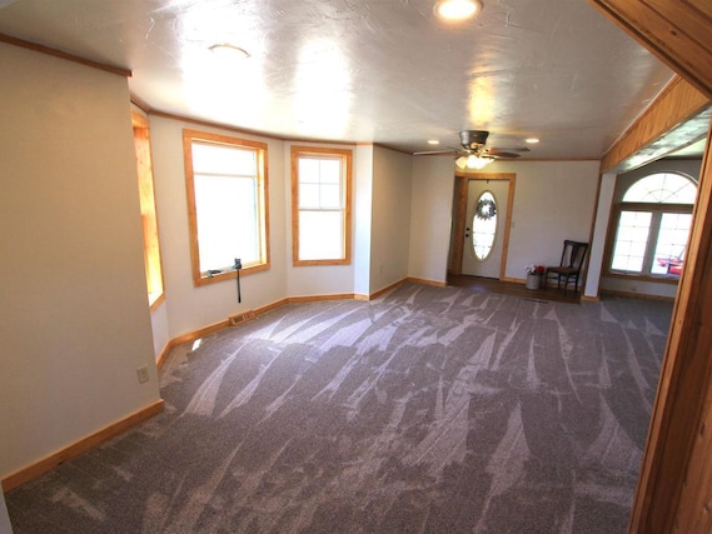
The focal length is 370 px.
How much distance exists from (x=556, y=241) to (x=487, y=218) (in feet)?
4.19

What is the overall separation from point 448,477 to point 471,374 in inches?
53.2

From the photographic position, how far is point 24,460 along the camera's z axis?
6.69 feet

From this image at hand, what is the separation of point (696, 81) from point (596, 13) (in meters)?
0.77

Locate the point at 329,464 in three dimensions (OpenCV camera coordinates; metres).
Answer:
(-0.16, 1.20, 2.24)

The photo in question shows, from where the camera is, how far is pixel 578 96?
7.66 ft

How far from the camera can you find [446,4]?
1.28m

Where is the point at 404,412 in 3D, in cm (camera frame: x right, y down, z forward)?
(37, 110, 279)

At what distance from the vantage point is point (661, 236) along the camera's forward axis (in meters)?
6.02

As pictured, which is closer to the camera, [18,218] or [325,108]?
[18,218]

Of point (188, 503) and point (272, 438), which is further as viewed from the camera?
point (272, 438)

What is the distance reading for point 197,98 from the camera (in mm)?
2831

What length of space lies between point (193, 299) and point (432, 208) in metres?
4.19

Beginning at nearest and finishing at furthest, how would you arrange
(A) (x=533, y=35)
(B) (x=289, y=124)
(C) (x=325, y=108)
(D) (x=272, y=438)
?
(A) (x=533, y=35) < (D) (x=272, y=438) < (C) (x=325, y=108) < (B) (x=289, y=124)

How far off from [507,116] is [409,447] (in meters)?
2.64

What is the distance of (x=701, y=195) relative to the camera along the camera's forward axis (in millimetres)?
1194

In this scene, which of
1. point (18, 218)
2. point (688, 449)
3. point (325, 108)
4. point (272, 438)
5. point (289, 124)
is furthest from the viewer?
point (289, 124)

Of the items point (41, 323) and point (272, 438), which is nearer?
point (41, 323)

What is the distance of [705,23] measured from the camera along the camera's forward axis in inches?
23.7

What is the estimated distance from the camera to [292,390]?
9.98ft

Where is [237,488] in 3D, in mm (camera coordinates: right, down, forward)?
(-655, 1223, 2043)

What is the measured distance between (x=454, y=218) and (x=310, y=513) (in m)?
6.29

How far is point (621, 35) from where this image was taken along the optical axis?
1.43 m
